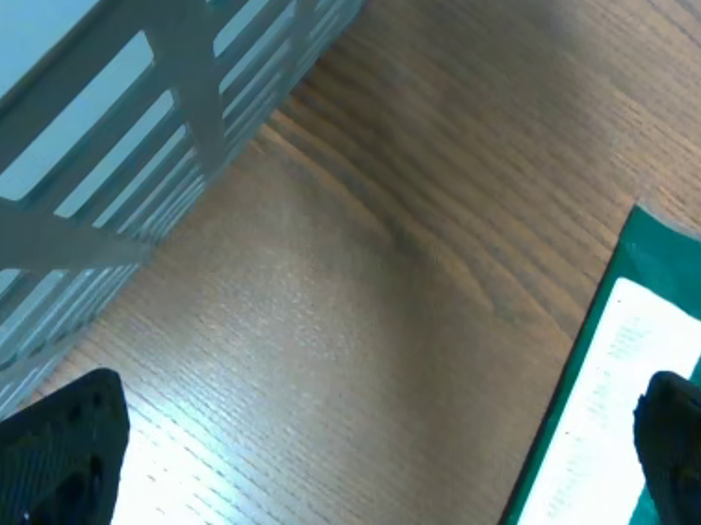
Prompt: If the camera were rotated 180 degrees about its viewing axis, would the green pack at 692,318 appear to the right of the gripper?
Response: No

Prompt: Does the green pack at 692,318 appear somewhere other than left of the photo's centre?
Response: Yes

